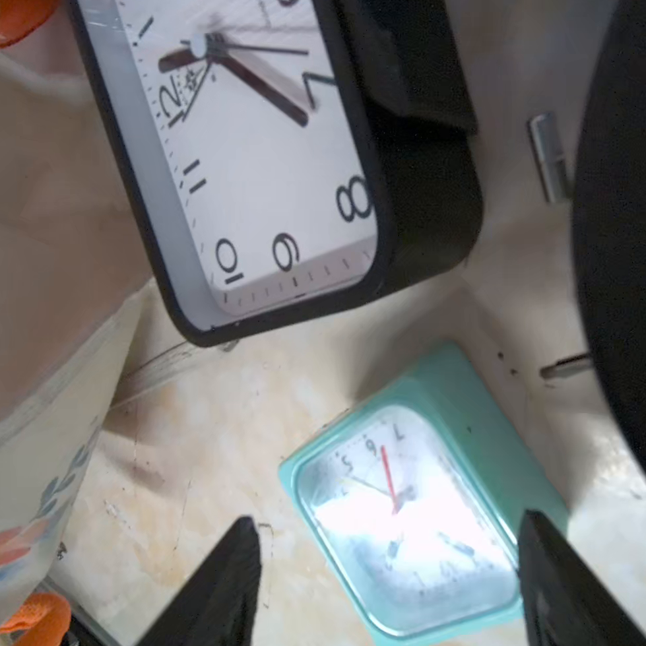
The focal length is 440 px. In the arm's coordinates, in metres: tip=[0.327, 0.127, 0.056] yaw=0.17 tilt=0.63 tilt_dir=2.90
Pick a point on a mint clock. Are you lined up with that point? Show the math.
Mint clock: at (414, 509)
Spot straight below the gripper: (423, 502)
Offset right in the picture ≈ -0.002 m
Offset up in the picture ≈ -0.003 m
Picture right, in the arm's axes = (cos(yaw), sin(yaw)) = (cos(0.17), sin(0.17)) = (0.986, 0.169)
Picture up, in the arm's axes = (-sin(yaw), cos(yaw)) = (-0.169, 0.986)
Move = offset right * picture right + offset up * picture up = -0.002 * (0.986, 0.169) + (-0.003) * (-0.169, 0.986) = (-0.001, -0.003) m
Goal = tip + move = (0.327, 0.127) + (-0.001, -0.003) = (0.326, 0.124) m
Distance to move = sqrt((-0.001)^2 + (-0.003)^2) = 0.003 m
Lined up (within 0.02 m)? 0.003 < 0.02, so yes
